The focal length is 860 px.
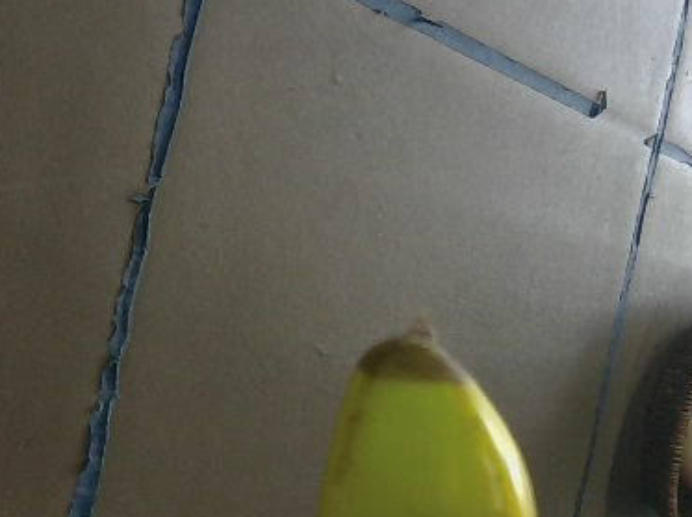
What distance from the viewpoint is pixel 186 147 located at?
1.100 feet

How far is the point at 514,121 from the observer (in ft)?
1.578

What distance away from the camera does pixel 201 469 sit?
36.9 cm

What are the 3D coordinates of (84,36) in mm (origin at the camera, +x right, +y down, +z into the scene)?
(-90, -77, 299)

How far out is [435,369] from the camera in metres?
0.135

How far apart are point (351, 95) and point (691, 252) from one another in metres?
0.395

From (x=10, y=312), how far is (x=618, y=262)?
424 millimetres

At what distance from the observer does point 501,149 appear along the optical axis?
0.478m

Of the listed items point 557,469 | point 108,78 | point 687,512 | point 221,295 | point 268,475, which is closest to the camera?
point 108,78

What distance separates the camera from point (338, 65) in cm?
38.2

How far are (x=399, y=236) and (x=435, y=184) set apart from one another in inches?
1.37

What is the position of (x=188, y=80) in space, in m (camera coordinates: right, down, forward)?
(-0.060, -0.068, 0.330)

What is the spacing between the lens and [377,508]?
0.432 feet

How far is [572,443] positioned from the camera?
59.1 centimetres

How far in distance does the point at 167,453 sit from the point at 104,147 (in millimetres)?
128

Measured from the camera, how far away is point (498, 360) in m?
0.511

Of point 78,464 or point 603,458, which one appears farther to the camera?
point 603,458

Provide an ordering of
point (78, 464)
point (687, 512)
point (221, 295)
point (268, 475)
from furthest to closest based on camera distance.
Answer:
1. point (687, 512)
2. point (268, 475)
3. point (221, 295)
4. point (78, 464)

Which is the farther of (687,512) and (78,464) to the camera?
(687,512)

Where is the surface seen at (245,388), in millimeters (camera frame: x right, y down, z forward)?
(-43, 56, 378)

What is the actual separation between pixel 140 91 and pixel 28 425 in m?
0.126

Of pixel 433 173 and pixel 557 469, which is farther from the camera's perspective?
pixel 557 469

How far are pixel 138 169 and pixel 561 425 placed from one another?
36.7 cm
